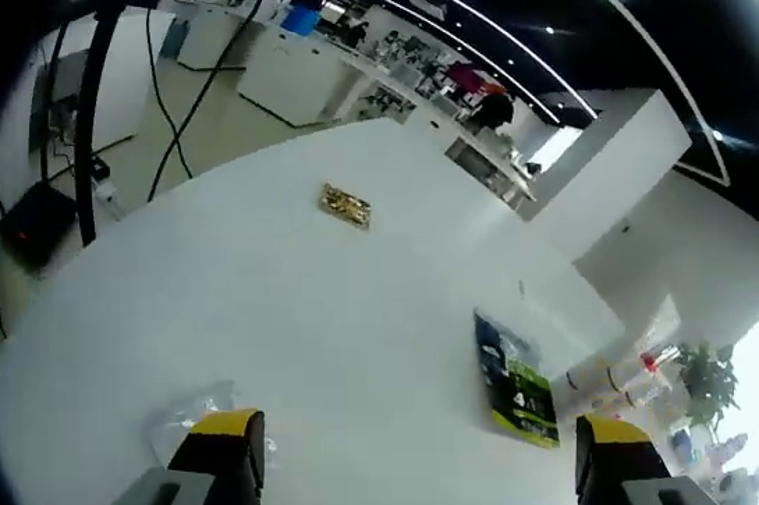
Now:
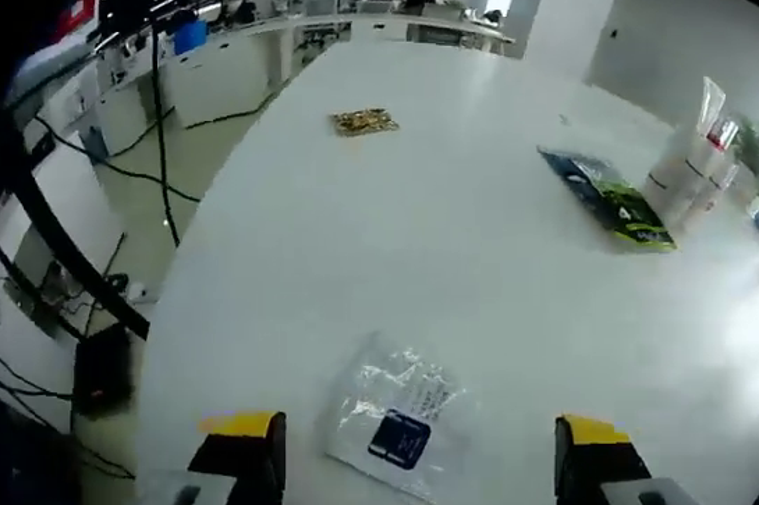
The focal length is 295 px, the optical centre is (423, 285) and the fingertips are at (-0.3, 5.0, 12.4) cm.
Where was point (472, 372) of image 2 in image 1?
[293, 458]
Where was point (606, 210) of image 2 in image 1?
[501, 390]
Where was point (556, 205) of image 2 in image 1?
[456, 365]
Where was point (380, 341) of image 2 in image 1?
[231, 389]
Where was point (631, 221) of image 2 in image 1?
[522, 408]
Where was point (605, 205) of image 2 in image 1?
[503, 385]
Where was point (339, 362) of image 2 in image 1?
[192, 383]
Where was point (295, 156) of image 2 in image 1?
[276, 201]
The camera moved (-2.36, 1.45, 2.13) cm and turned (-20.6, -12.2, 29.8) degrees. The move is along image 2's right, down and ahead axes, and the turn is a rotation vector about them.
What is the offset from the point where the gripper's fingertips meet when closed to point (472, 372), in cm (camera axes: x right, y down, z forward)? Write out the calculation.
Same point in image 1: (293, 458)
Lens distortion: too large to triangulate
Depth: about 14.0 cm
Right of the camera: about 2.4 cm
Down from the camera: about 4.3 cm
From the fingertips = (right, down, depth) - fingertips = (2.4, 4.3, 14.0) - (-0.3, 5.0, 12.4) = (2.7, -0.7, 1.6) cm
Between the fingers? no
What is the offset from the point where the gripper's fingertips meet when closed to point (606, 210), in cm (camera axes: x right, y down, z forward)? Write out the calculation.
Same point in image 1: (501, 390)
Lens distortion: too large to triangulate
Depth: about 23.0 cm
Right of the camera: about 17.0 cm
Down from the camera: about -6.9 cm
From the fingertips = (right, down, depth) - fingertips = (17.0, -6.9, 23.0) - (-0.3, 5.0, 12.4) = (17.3, -11.9, 10.6) cm
Between the fingers? no
